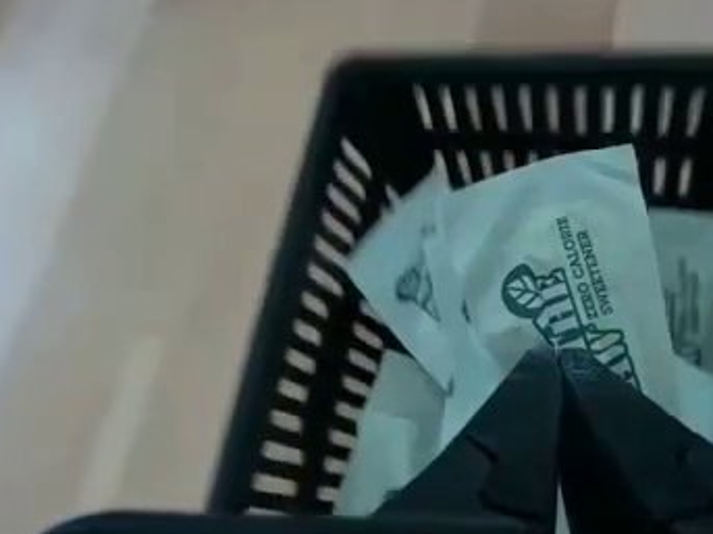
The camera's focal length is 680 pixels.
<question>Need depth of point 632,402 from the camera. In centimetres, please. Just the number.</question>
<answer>7.9</answer>
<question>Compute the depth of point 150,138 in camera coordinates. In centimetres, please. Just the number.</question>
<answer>26.7</answer>
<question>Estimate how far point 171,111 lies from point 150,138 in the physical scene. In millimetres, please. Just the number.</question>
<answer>13</answer>
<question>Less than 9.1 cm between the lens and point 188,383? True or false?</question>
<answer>False</answer>
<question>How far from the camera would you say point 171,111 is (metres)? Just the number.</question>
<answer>0.269</answer>
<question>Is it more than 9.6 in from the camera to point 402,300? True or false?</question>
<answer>False</answer>
